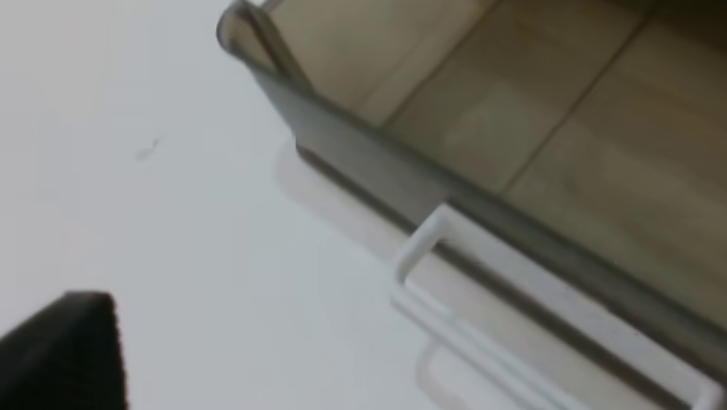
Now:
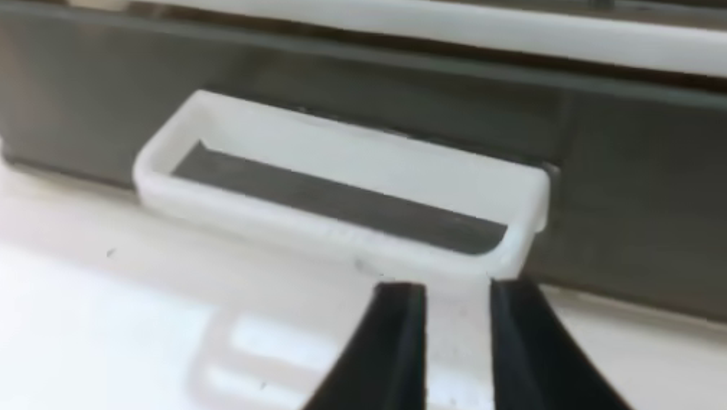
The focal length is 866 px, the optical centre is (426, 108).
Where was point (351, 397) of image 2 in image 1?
on the gripper
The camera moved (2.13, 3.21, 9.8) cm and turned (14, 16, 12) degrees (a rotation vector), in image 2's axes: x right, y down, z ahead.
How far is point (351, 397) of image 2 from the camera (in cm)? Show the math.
In image 1: it moves with the camera, so can't triangulate
Depth by eye ~ 8.7 cm
